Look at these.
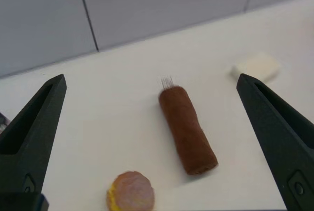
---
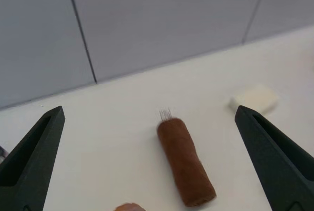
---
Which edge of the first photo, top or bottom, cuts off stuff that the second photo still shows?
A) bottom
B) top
B
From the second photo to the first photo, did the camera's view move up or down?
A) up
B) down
B
